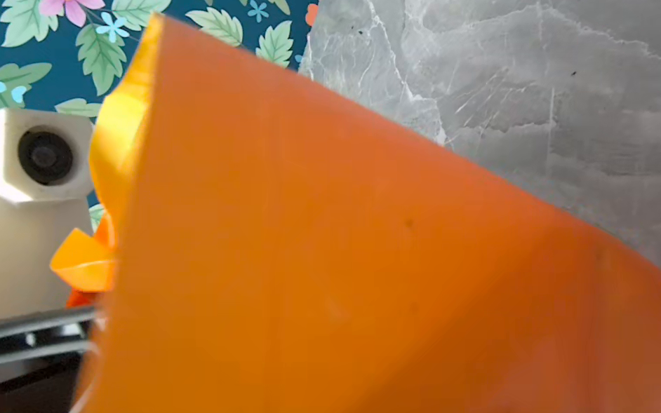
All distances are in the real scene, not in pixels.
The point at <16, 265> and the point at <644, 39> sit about eleven inches from each other.
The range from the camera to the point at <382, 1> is twenty inches.
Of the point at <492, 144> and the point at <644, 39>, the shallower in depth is the point at <644, 39>.
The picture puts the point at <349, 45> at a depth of twenty-two inches.
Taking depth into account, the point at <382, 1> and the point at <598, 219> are fifteen inches apart.
